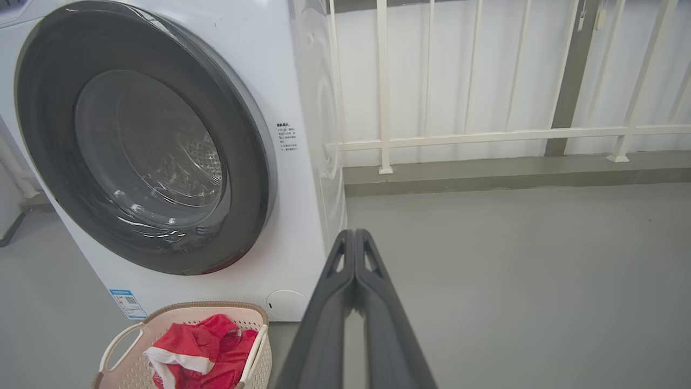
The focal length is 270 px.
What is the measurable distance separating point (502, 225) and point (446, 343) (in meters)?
0.600

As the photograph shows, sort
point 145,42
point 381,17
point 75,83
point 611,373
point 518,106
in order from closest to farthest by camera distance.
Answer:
point 145,42
point 75,83
point 611,373
point 381,17
point 518,106

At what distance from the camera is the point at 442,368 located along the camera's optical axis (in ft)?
1.827

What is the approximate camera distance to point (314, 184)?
0.495 metres

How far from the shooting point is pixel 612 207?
1.013 m

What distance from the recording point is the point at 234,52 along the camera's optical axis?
1.307ft

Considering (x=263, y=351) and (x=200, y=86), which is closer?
(x=200, y=86)

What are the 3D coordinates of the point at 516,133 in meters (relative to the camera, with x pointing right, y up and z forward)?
(0.844, 0.402, 1.278)

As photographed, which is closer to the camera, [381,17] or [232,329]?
[232,329]

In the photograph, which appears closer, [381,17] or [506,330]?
[506,330]

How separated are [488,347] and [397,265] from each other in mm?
344

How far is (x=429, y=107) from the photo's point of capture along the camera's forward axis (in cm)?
130.5

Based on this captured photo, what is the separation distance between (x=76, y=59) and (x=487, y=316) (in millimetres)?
961

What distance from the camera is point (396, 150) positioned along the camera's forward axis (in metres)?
1.476

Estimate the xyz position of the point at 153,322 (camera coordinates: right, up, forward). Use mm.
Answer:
(-423, -239, 581)

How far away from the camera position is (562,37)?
1.166 meters

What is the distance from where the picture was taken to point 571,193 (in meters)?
1.157

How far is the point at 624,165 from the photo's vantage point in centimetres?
118.8

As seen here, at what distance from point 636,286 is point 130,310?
4.531ft

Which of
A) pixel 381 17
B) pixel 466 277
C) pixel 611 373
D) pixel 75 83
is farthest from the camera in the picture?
pixel 381 17

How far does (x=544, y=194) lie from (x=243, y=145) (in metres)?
1.301

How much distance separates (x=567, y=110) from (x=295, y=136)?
1521mm

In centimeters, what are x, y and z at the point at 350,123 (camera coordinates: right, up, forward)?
(3.2, 47.5, 138.1)
